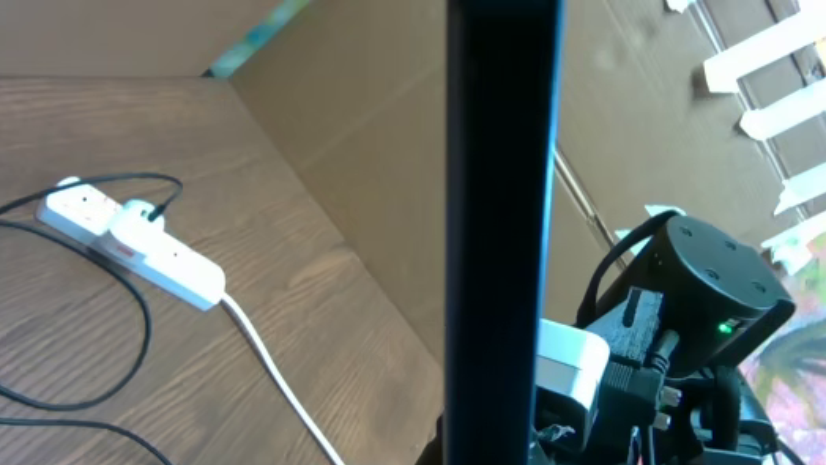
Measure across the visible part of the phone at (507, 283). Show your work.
Physical span ≈ 1.0 cm
Opposite edges: (446, 283), (542, 284)
Span in pixels = sqrt((542 - 446)^2 + (284 - 283)^2) = 96 px
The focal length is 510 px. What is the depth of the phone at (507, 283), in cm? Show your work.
Distance from the camera = focal length * physical span / span in pixels = 510 * 1.0 / 96 = 5.3 cm
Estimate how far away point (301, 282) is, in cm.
84.6
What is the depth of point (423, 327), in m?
1.084
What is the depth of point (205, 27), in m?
0.767
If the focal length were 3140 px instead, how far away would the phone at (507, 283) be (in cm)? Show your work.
Distance from the camera = focal length * physical span / span in pixels = 3140 * 1.0 / 96 = 32.7 cm
